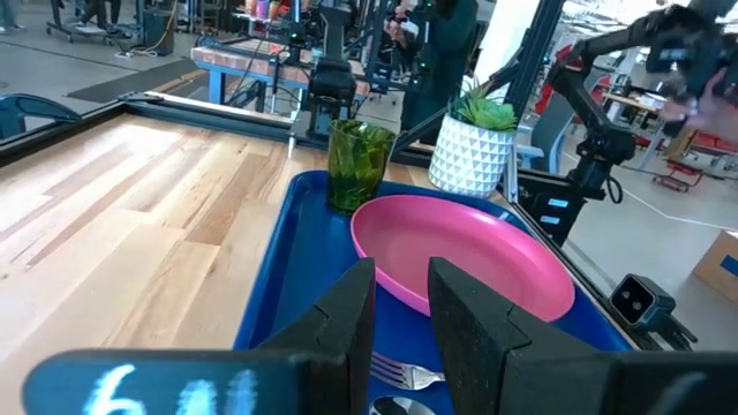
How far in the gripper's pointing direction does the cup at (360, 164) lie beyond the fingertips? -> Estimated 38.3 cm.
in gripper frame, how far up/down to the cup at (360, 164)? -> Go 5.4 cm down.
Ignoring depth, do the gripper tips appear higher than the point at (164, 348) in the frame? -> Yes.
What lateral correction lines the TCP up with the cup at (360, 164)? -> It comes to 2.6 cm left.
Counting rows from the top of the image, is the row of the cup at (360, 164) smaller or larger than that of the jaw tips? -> The row number is smaller for the cup at (360, 164).
